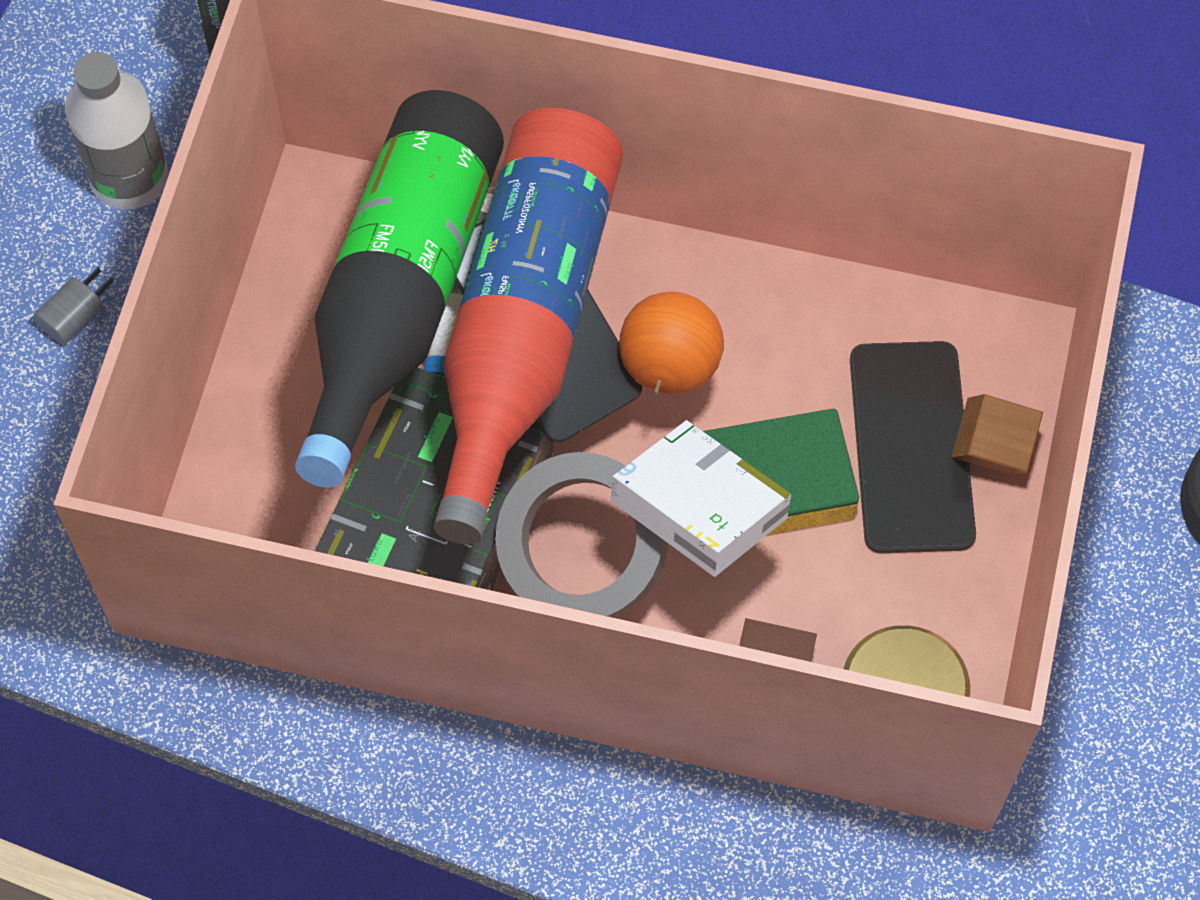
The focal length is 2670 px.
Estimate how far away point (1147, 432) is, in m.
1.869
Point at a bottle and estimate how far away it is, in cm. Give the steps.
Position in the image: (115, 133)
Opposite edges: (75, 142), (152, 117)
Size in pixels = sqrt((152 - 75)^2 + (142 - 117)^2) = 81 px
True size: about 5.6 cm
Distance from the camera = focal length * true size / size in pixels = 2670 * 5.6 / 81 = 184.6 cm
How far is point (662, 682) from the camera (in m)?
1.637
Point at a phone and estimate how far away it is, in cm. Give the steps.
Position in the image: (911, 447)
Opposite edges: (857, 451), (954, 443)
Size in pixels = sqrt((954 - 857)^2 + (451 - 443)^2) = 97 px
True size: about 6.8 cm
Distance from the camera = focal length * true size / size in pixels = 2670 * 6.8 / 97 = 187.2 cm
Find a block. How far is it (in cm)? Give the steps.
Position in the image: (997, 434)
Opposite edges: (961, 424), (1034, 444)
Size in pixels = sqrt((1034 - 961)^2 + (444 - 424)^2) = 76 px
True size: about 5.2 cm
Distance from the camera = focal length * true size / size in pixels = 2670 * 5.2 / 76 = 182.7 cm
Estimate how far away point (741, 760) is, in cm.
173.8
